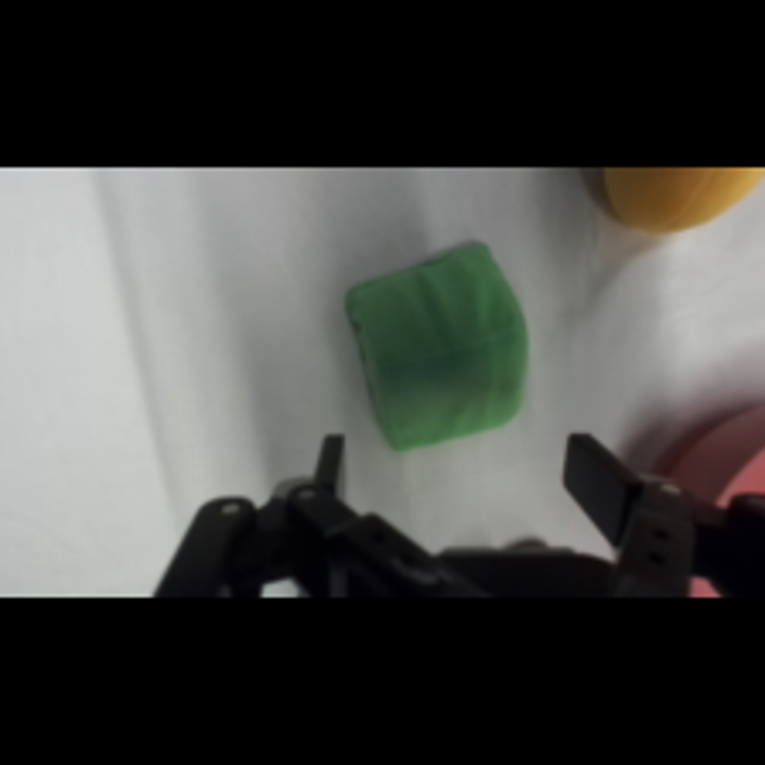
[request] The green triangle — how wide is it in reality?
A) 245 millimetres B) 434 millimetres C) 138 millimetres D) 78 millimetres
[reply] D) 78 millimetres
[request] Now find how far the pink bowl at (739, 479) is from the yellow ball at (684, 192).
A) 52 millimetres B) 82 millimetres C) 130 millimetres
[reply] C) 130 millimetres
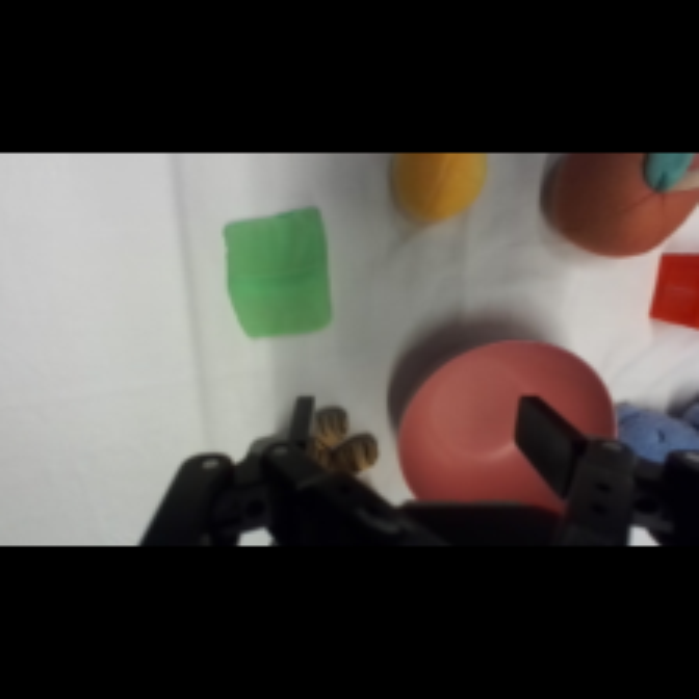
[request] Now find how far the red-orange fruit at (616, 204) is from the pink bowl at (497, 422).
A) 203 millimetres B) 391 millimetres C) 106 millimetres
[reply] A) 203 millimetres
